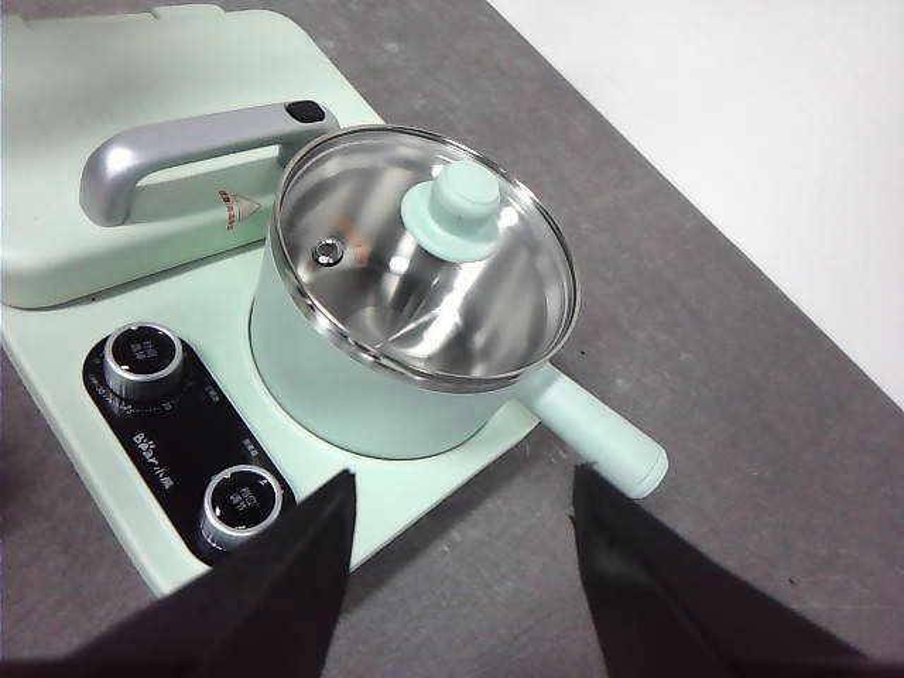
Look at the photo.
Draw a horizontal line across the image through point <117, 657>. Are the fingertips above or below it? above
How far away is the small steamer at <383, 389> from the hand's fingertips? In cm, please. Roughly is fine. 16
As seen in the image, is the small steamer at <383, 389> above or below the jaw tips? above
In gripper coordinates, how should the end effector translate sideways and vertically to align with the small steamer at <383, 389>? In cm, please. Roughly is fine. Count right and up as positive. [-4, -5]
